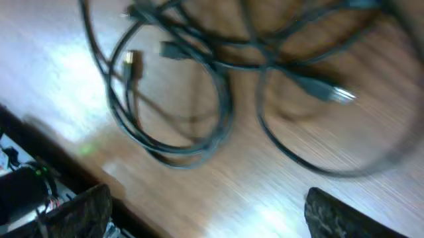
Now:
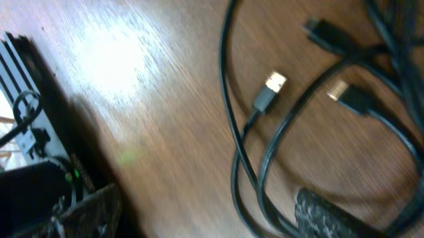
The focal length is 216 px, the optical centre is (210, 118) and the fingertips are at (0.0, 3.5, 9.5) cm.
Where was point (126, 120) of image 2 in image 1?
[69, 123]
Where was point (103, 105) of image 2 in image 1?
[46, 116]
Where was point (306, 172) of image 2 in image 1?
[172, 109]
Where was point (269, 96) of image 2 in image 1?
[128, 67]
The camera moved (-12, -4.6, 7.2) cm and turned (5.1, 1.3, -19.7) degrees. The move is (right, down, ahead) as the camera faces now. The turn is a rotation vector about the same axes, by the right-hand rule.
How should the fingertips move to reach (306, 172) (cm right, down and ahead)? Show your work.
In image 1: (172, 109)
Lens distortion: small
Without the rotation = (172, 109) rotated by (-5.1, -1.3, 19.7) degrees = (169, 115)
Disparity in x = 169 − 306 = -137 px
Pixels from centre = 169 − 210 = -41 px
Depth = (focal length × move right − pixels from centre × move ahead) / disparity = (216 × (-12) − (-41) × 7.2) / (-137) = (-2592 − (-295.2)) / (-137) = -2296.8 / (-137) = 16.8 cm
Right of the camera = (x − centre x) × depth / focal length = (306 − 210) × 16.8 / 216 = 7.5 cm
Down from the camera = (y − centre y) × depth / focal length = (172 − 118) × 16.8 / 216 = 4.2 cm
From the fingertips = (right, down, depth) − fingertips = (7.5, 4.2, 16.8) − (0.0, 3.5, 9.5) = (7.5, 0.7, 7.3) cm
Between the fingers? no
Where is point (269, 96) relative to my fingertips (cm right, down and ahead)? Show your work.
In image 1: (128, 67)
Lens distortion: small
Without the rotation = (128, 67) rotated by (-5.1, -1.3, 19.7) degrees = (143, 61)
Disparity in x = 143 − 269 = -126 px
Pixels from centre = 143 − 210 = -67 px
Depth = (focal length × move right − pixels from centre × move ahead) / disparity = (216 × (-12) − (-67) × 7.2) / (-126) = (-2592 − (-482.4)) / (-126) = -2109.6 / (-126) = 16.7 cm
Right of the camera = (x − centre x) × depth / focal length = (269 − 210) × 16.7 / 216 = 4.6 cm
Down from the camera = (y − centre y) × depth / focal length = (96 − 118) × 16.7 / 216 = -1.7 cm
From the fingertips = (right, down, depth) − fingertips = (4.6, -1.7, 16.7) − (0.0, 3.5, 9.5) = (4.6, -5.2, 7.2) cm
Between the fingers? no
